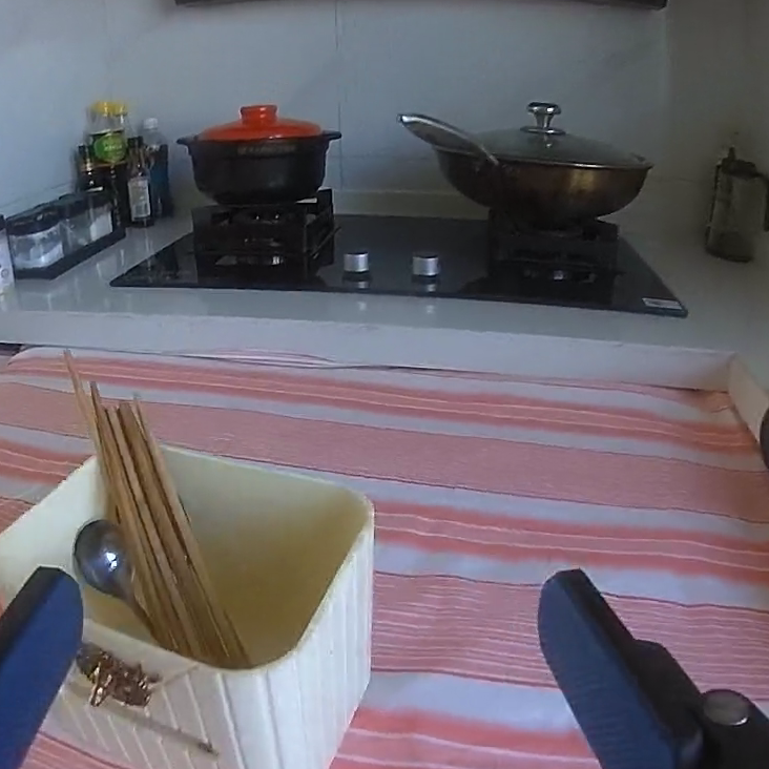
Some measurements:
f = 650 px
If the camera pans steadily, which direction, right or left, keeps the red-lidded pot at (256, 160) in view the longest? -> left
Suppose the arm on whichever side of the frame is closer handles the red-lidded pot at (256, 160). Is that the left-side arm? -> yes
